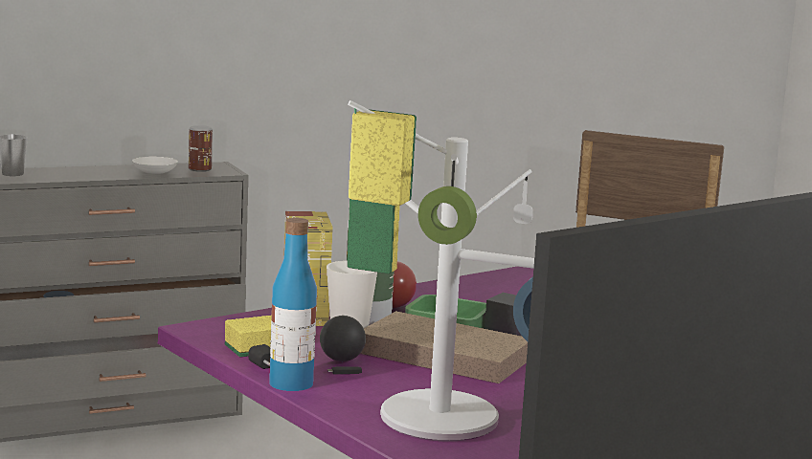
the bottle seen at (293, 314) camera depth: 179 centimeters
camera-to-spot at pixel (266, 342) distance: 196 centimeters
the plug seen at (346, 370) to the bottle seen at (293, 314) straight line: 15 centimeters
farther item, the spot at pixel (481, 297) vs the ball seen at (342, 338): The spot at pixel (481, 297)
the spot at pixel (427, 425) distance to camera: 169 centimeters
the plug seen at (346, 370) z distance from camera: 189 centimeters
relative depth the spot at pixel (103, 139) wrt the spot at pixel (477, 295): 189 centimeters
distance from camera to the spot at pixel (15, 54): 404 centimeters
